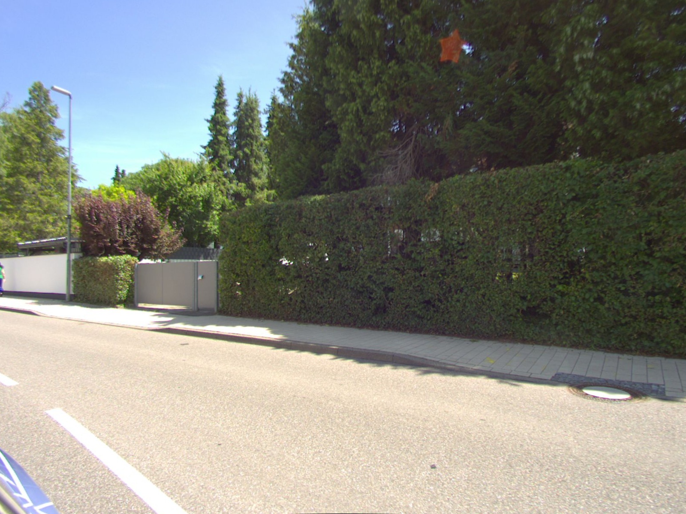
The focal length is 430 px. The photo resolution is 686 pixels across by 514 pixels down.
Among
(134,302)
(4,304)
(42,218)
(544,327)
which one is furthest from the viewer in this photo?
(42,218)

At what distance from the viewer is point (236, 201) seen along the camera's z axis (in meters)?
24.4

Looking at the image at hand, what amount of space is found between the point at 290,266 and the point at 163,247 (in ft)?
30.2

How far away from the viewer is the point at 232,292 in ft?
36.7

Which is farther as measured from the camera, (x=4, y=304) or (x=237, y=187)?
(x=237, y=187)

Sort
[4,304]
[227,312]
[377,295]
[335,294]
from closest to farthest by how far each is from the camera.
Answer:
[377,295] → [335,294] → [227,312] → [4,304]

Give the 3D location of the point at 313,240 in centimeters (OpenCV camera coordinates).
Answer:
(-65, -34, 937)

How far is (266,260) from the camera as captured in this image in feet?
33.6

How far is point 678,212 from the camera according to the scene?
18.3 feet

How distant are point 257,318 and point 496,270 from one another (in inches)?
236

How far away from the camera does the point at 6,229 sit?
2375 centimetres

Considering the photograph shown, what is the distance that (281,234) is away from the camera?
9.84m

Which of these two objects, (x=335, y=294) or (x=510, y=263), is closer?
(x=510, y=263)

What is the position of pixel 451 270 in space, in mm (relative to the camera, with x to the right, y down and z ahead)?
(1905, 223, 7480)

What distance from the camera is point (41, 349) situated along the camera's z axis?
25.8 ft

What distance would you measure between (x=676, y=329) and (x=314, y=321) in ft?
21.0

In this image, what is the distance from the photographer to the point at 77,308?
51.4 feet

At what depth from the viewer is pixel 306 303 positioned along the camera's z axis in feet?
32.5

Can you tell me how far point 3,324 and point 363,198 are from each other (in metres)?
10.7

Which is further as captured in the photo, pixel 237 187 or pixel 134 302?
pixel 237 187

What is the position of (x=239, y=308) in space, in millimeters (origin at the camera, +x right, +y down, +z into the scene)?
(-2664, 1283, 10995)

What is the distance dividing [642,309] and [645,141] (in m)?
2.41

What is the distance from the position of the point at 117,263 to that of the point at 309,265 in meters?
8.96
